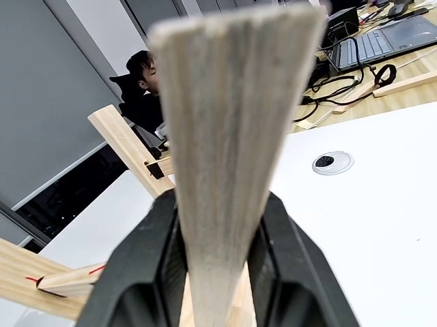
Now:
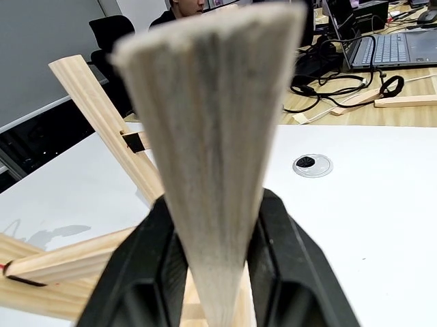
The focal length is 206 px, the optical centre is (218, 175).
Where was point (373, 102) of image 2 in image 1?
[371, 93]
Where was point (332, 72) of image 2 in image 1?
[322, 78]
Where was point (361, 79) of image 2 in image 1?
[352, 77]
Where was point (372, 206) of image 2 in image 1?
[409, 187]
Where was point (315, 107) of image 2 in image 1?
[317, 112]
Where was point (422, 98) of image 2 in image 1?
[418, 78]
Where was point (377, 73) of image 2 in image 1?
[367, 68]
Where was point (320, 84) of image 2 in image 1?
[314, 91]
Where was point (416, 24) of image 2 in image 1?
[387, 19]
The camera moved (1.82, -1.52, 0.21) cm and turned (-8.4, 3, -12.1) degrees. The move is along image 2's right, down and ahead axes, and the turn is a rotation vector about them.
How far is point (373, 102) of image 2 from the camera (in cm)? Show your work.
Match in image 1: (371, 93)
Lens distortion: small
Corrected for the turn = (371, 93) rotated by (8.4, -3, 12.1) degrees = (380, 95)
Parallax in x = 380 − 373 = 7 px, too small to triangulate
Estimated depth ≈ 42.9 cm
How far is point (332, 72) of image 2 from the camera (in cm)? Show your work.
Match in image 1: (322, 78)
Lens distortion: small
Corrected for the turn = (322, 78) rotated by (8.4, -3, 12.1) degrees = (338, 67)
Parallax in x = 338 − 332 = 6 px, too small to triangulate
Estimated depth ≈ 59.1 cm
